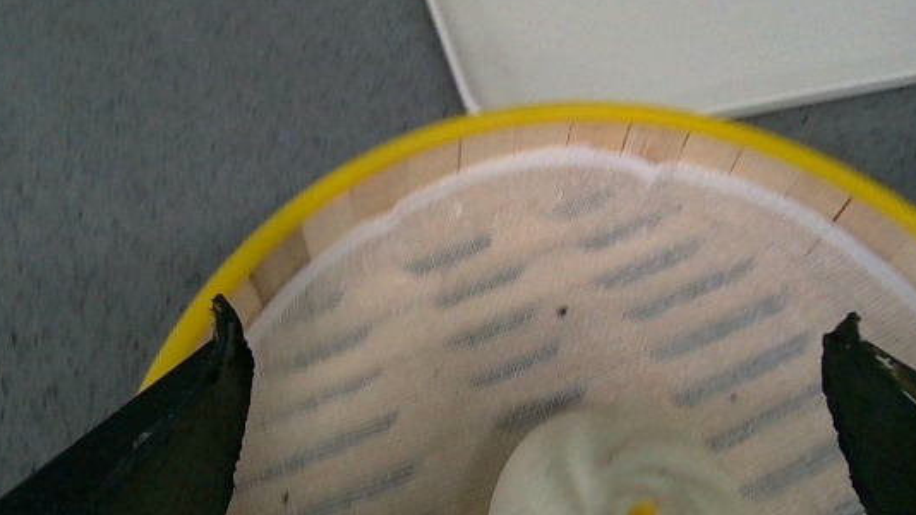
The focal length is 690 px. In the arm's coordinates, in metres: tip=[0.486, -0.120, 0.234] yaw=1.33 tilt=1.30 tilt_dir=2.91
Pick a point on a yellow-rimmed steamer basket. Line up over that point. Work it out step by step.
Yellow-rimmed steamer basket: pixel (517, 266)
Going straight down, the gripper lands at: (515, 504)
Gap right in the image ≈ 0.004 m
Gap up in the image ≈ 0.077 m
Image right, in the arm's axes = (cos(yaw), sin(yaw)) = (cos(1.33), sin(1.33)) = (0.238, 0.971)
Image up, in the arm's axes = (-sin(yaw), cos(yaw)) = (-0.971, 0.238)
Move = gap right * image right + gap up * image up = 0.004 * (0.238, 0.971) + 0.077 * (-0.971, 0.238) = (-0.074, 0.022) m
Target = tip + move = (0.486, -0.120) + (-0.074, 0.022) = (0.412, -0.098) m
Distance to move = sqrt((-0.074)^2 + 0.022^2) = 0.077 m
Already lined up (within 0.02 m)? 0.077 >= 0.02, so no
